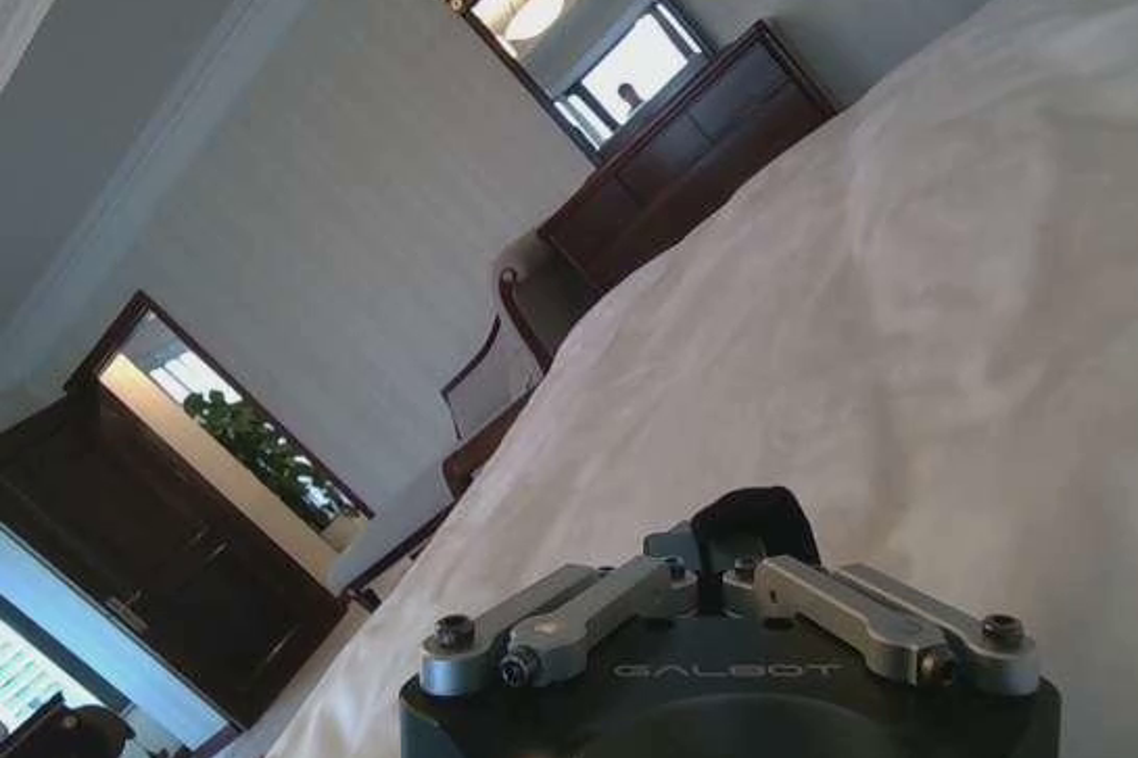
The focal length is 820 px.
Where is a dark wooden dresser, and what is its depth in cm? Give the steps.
Pixel: (754, 103)
Opposite edges: (567, 258), (798, 65)
Apparent size = sqrt((798 - 567)**2 + (258 - 65)**2) = 301 px
Actual size ~ 112.9 cm
Depth = focal length * actual size / apparent size = 820 * 112.9 / 301 = 307.6 cm
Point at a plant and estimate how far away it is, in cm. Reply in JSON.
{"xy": [234, 424], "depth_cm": 521.1}
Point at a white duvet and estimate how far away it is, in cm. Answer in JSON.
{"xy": [1013, 320], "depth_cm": 36.4}
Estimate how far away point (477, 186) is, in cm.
372.0
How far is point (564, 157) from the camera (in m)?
3.589
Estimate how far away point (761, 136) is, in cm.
294.8
